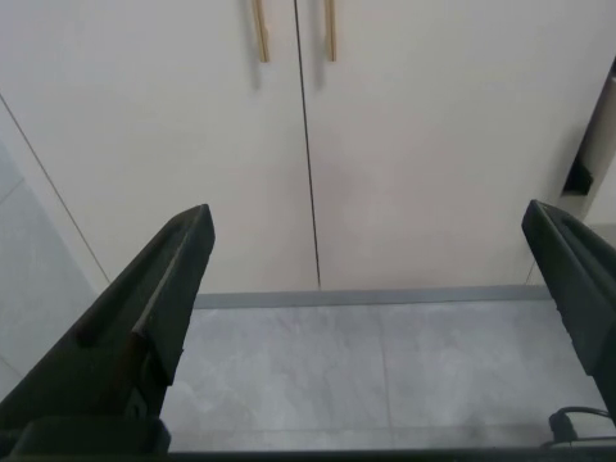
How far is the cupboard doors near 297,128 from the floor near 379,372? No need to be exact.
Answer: Around 52 cm.
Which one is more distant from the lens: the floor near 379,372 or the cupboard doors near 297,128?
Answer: I'd go with the floor.
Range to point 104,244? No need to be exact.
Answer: It's 75 cm away.
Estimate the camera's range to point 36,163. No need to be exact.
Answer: Roughly 64 cm.
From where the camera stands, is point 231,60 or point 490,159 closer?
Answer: Point 231,60 is closer to the camera.
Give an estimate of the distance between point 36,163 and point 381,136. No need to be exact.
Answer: That's roughly 51 cm.
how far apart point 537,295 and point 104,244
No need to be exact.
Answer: About 91 cm apart.
